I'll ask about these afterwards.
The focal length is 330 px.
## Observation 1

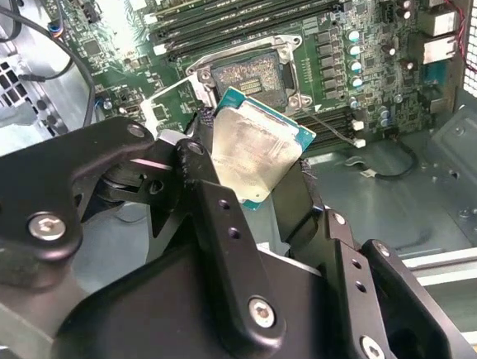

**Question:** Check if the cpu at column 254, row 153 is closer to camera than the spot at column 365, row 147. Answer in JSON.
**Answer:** {"value": true}

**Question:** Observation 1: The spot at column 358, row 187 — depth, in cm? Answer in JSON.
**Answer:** {"value_cm": 30}

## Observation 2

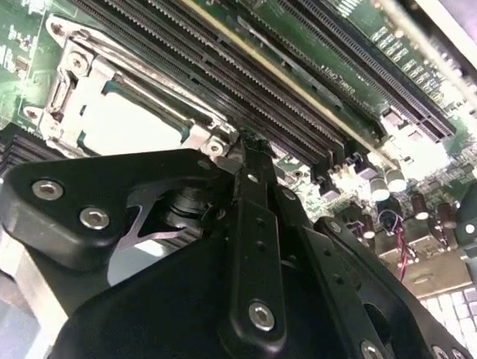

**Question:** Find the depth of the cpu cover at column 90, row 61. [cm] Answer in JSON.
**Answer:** {"value_cm": 13}

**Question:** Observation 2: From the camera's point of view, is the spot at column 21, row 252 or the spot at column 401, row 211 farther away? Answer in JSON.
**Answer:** {"value": "spot at column 401, row 211"}

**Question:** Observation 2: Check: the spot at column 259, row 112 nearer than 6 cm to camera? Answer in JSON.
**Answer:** {"value": false}

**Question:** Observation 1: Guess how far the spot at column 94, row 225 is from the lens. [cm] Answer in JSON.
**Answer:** {"value_cm": 36}

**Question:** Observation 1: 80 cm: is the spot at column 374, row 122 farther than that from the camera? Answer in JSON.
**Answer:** {"value": false}

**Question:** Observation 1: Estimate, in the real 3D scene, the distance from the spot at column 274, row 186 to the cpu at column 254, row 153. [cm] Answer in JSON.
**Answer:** {"value_cm": 2}

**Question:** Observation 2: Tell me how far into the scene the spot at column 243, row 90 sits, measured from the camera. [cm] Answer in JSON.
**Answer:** {"value_cm": 14}

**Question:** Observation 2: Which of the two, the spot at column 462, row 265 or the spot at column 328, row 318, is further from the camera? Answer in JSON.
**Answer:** {"value": "spot at column 462, row 265"}

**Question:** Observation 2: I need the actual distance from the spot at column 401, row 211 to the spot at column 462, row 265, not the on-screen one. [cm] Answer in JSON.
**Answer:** {"value_cm": 4}

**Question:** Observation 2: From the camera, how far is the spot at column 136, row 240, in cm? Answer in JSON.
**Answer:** {"value_cm": 10}

